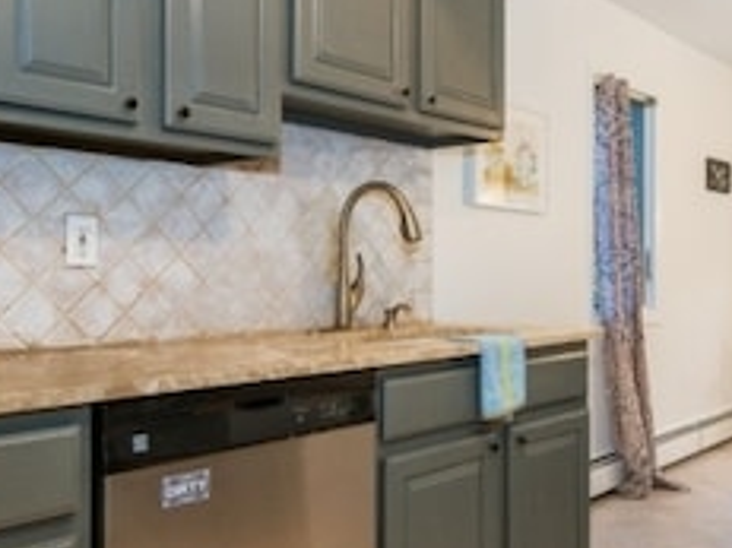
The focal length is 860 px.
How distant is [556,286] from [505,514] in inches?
68.3

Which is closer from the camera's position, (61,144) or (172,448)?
(172,448)

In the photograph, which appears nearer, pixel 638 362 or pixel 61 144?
pixel 61 144

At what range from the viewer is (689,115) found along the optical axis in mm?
4945

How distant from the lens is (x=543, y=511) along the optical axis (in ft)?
7.75

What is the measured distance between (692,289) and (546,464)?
9.88 feet

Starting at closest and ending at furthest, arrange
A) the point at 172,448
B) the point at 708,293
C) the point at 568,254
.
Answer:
the point at 172,448 → the point at 568,254 → the point at 708,293

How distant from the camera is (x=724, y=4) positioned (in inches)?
164

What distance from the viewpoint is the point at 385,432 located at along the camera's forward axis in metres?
1.91

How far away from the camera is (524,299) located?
11.8 feet

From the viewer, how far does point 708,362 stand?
5.11 m

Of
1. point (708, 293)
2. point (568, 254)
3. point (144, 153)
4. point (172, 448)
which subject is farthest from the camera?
point (708, 293)

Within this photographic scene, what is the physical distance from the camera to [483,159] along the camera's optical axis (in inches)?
132

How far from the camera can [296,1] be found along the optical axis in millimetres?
2128

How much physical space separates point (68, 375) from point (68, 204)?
0.63 meters

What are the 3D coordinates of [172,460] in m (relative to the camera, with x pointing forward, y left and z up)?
(1.50, 0.31, -0.31)

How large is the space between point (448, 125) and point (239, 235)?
0.71 meters

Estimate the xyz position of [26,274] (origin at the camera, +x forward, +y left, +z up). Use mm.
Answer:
(1975, 723, 3)

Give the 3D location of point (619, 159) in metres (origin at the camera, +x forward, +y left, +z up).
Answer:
(4.08, -1.25, 0.56)

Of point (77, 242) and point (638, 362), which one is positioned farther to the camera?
point (638, 362)

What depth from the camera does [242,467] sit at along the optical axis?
1.61 metres

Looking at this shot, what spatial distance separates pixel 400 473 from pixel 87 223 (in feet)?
3.02

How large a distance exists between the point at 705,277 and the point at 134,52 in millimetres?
4190
